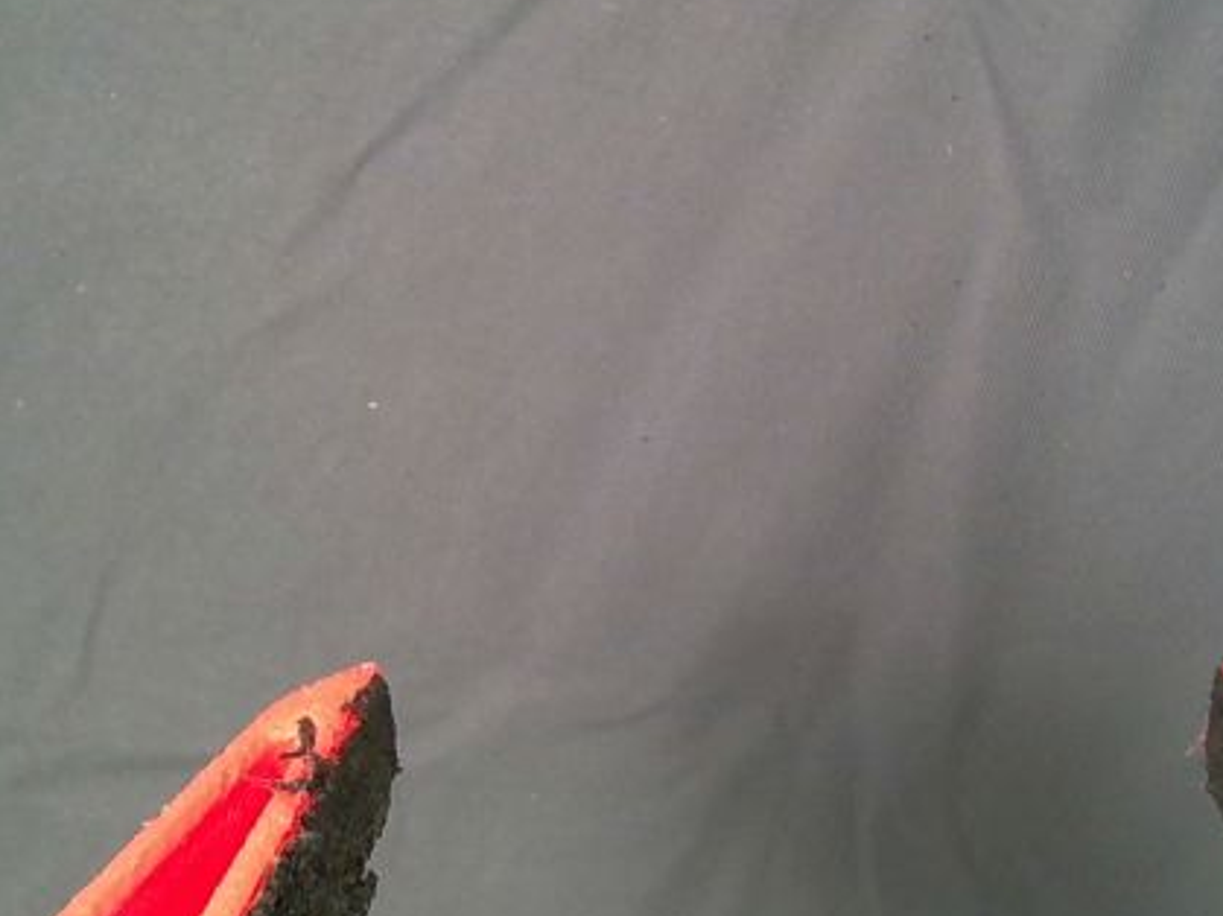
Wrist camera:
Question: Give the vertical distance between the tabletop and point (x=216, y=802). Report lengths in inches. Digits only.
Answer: 6.6

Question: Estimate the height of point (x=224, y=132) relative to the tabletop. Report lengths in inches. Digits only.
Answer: 0.0

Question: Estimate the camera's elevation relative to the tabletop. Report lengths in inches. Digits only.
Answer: 9.5

